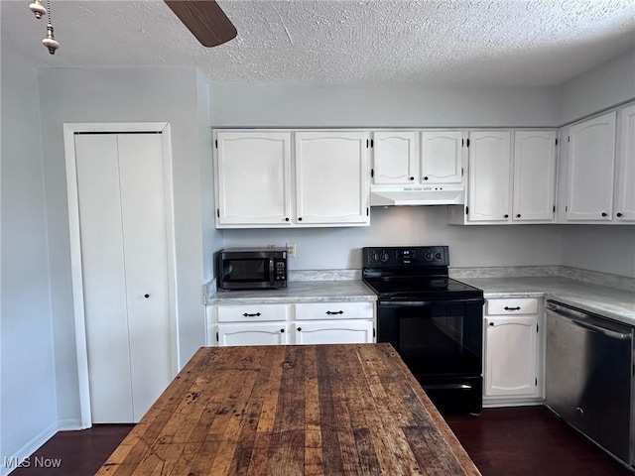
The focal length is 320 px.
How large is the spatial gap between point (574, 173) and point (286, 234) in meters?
2.36

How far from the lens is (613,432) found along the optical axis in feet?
6.25

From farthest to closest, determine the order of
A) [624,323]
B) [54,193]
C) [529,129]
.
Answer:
1. [529,129]
2. [54,193]
3. [624,323]

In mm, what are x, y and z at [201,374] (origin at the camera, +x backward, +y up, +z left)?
(-1305, -548, 465)

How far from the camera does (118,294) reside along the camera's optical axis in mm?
2312

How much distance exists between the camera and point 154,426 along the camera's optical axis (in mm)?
969

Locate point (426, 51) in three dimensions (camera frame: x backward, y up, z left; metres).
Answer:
(-2.05, 1.18, -0.69)

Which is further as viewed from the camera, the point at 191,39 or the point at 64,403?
the point at 64,403

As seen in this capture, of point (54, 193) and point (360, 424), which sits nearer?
point (360, 424)

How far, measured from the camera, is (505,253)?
9.84 ft

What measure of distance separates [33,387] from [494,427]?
10.3 feet

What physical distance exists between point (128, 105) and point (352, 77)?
161 centimetres

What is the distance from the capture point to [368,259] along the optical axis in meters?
2.87

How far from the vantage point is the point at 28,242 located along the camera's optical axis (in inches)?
83.1

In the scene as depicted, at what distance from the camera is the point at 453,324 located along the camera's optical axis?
242 cm

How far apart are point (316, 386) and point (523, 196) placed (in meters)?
2.44

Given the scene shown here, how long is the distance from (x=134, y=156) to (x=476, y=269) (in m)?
2.95

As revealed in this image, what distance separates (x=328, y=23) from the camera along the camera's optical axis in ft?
5.77

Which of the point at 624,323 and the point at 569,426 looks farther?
the point at 569,426

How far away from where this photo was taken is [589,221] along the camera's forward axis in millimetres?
2406

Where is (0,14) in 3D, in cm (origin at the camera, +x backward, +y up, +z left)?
(-162, 112, 158)

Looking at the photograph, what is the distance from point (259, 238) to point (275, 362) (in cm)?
161

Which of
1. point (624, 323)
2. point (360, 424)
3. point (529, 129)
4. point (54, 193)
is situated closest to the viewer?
point (360, 424)
